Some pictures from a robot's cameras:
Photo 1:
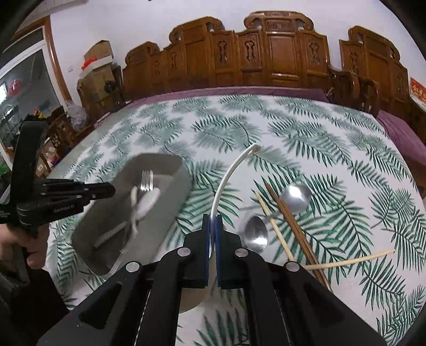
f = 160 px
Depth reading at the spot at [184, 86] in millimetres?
Estimated at 1299 millimeters.
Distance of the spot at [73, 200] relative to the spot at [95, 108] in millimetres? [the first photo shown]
Straight line: 1908 millimeters.
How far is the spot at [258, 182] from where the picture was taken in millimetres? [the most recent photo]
It's roughly 254 millimeters from the lens.
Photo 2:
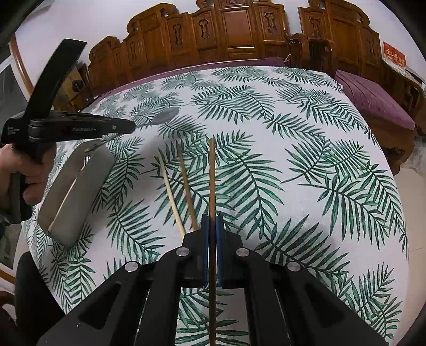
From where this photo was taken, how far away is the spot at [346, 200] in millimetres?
Roughly 152 millimeters from the viewpoint.
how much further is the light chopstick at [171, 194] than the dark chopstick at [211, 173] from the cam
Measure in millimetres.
Estimated 55 millimeters.
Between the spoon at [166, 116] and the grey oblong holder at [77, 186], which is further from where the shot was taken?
The spoon, by depth.
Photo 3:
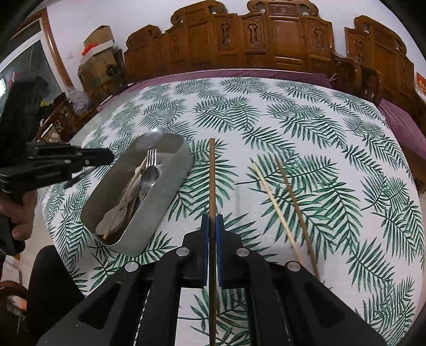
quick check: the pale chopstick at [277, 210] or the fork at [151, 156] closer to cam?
The pale chopstick is closest.
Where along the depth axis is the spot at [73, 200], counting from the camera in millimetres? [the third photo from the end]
Its depth is about 129 millimeters.
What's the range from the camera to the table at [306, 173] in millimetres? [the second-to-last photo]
Around 187 millimeters.
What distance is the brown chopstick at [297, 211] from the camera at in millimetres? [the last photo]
Its depth is about 198 millimeters.
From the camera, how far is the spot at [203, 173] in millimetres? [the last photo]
About 276 millimeters from the camera.
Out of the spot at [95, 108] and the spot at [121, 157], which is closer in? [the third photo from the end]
The spot at [121, 157] is nearer the lens.
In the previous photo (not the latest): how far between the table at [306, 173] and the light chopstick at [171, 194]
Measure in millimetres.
Approximately 179 millimeters.
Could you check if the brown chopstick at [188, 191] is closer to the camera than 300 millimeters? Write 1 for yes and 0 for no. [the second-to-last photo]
1
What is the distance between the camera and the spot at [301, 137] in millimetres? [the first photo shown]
Looks like 320 millimeters.
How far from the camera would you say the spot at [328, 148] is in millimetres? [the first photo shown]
Approximately 278 millimeters.
